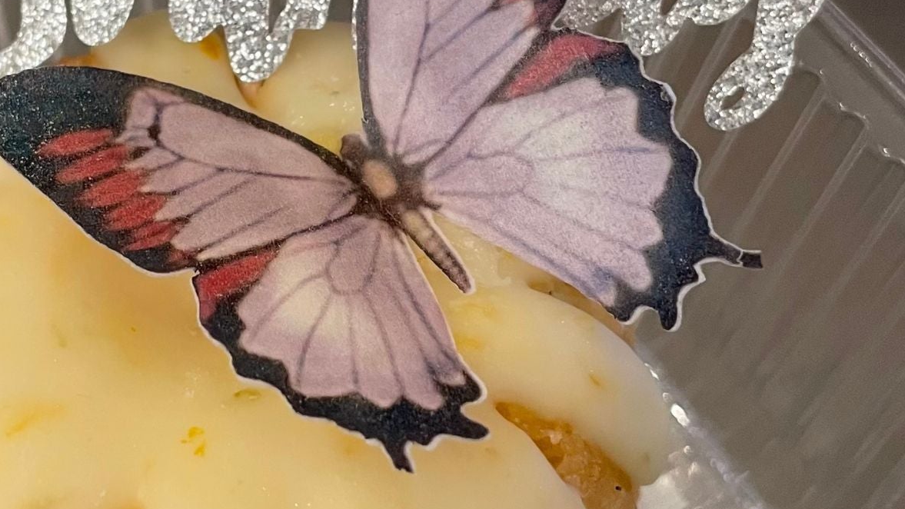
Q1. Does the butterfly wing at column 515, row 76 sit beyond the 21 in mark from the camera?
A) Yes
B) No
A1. B

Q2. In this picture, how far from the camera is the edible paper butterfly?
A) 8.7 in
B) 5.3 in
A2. A

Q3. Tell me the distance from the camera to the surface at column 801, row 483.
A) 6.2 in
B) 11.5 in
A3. B

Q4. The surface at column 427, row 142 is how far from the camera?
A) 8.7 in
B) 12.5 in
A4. A

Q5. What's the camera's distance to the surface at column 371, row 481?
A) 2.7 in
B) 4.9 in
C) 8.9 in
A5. C

